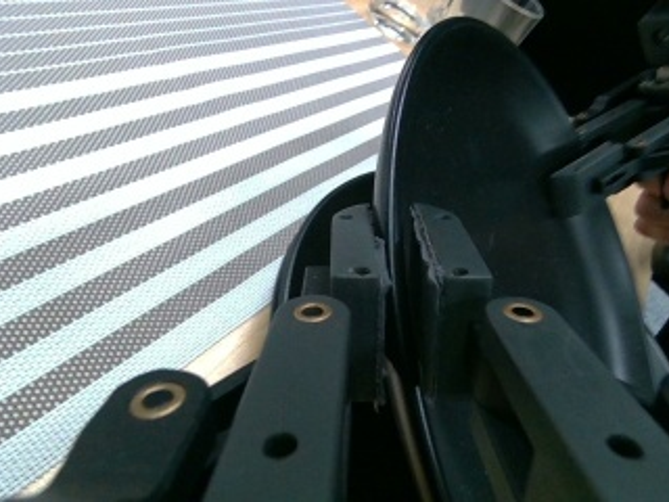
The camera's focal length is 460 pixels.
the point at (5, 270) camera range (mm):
165
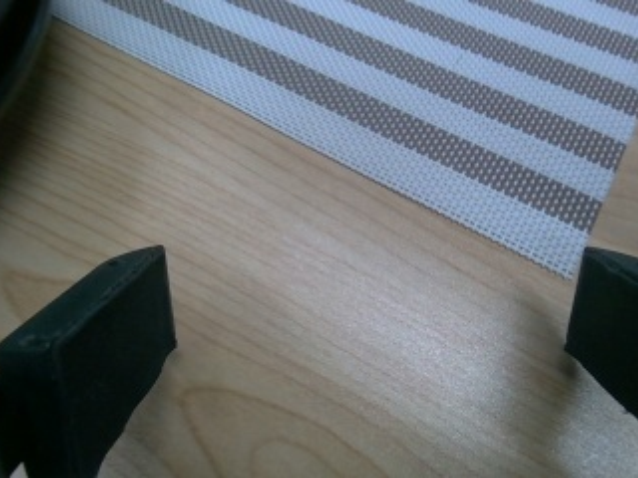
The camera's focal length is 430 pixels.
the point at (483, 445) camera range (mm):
90
